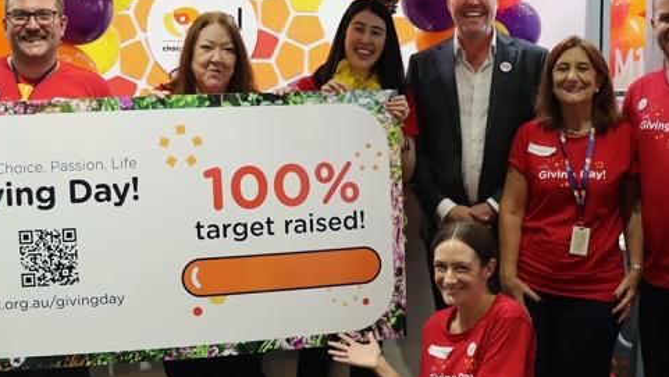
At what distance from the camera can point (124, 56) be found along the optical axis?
5.55m

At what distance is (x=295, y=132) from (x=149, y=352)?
0.73 metres

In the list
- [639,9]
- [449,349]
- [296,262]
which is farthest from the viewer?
[639,9]

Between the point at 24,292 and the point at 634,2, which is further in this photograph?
the point at 634,2

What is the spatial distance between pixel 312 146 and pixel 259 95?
0.21m

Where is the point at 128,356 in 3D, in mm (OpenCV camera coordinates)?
(-571, 466, 2182)

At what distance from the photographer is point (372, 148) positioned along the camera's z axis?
2245 mm

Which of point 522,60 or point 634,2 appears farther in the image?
point 634,2

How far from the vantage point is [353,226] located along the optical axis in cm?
225

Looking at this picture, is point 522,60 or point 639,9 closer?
point 522,60

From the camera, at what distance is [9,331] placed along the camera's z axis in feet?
6.95

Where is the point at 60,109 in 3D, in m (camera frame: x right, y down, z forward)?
(-0.74, -0.21, 2.11)

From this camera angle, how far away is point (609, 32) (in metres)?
3.31

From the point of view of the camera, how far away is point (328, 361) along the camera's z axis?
2.74 meters

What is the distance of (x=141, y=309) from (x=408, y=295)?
102cm

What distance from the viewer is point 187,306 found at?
2188mm

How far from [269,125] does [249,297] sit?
0.48 metres

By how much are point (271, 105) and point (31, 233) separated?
2.44 feet

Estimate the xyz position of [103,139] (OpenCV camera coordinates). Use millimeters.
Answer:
(-631, -133, 2137)

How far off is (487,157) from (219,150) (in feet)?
2.67

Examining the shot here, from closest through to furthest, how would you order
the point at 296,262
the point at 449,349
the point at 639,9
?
the point at 449,349
the point at 296,262
the point at 639,9

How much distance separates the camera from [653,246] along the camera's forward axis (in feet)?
7.25

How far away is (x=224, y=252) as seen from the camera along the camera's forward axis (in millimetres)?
2200
